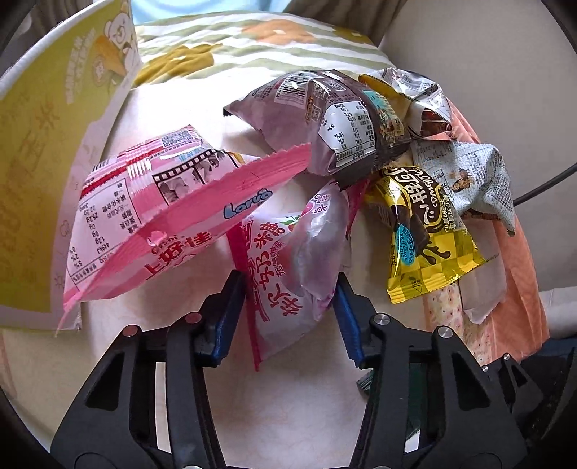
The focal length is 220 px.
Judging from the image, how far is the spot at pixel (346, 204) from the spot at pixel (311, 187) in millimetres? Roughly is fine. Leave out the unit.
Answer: 54
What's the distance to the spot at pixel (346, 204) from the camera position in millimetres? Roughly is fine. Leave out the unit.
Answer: 102
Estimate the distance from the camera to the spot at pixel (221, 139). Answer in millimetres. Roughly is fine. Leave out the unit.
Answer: 145
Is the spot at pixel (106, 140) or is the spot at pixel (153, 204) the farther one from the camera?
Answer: spot at pixel (106, 140)
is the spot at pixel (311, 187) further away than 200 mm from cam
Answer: Nope
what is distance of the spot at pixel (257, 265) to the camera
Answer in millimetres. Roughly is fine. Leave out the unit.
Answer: 105
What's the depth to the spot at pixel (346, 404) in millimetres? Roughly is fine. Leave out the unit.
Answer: 102
